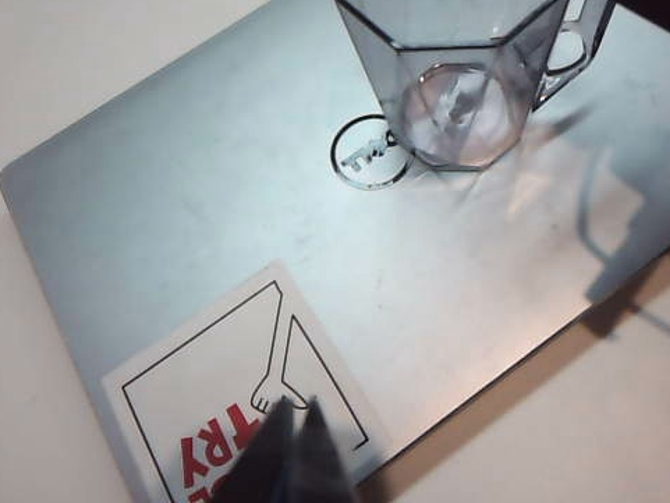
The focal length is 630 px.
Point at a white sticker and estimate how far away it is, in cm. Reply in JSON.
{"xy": [191, 397], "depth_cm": 26.2}
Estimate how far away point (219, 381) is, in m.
0.26
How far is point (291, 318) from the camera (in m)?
0.27
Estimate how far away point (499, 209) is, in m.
0.28
